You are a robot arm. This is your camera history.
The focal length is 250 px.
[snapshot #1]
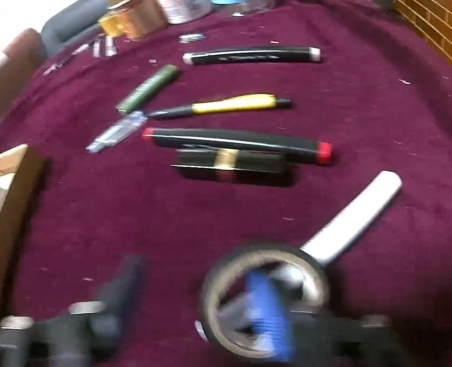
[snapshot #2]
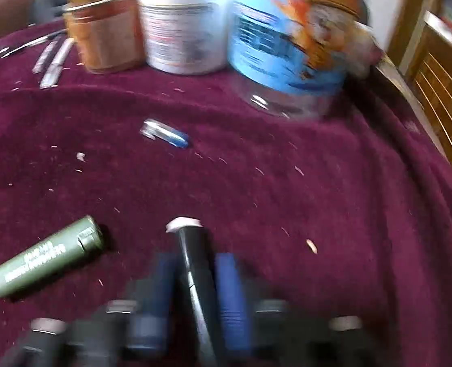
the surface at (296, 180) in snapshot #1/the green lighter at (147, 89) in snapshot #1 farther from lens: the green lighter at (147, 89) in snapshot #1
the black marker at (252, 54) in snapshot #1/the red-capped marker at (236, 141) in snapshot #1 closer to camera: the red-capped marker
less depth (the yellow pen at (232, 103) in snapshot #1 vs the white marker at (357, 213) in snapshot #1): the white marker
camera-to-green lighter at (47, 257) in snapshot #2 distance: 10.6 centimeters
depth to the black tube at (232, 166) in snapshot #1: 16.0 centimeters
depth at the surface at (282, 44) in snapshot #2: 15.2 centimeters
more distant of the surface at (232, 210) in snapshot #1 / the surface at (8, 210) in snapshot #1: the surface at (8, 210) in snapshot #1
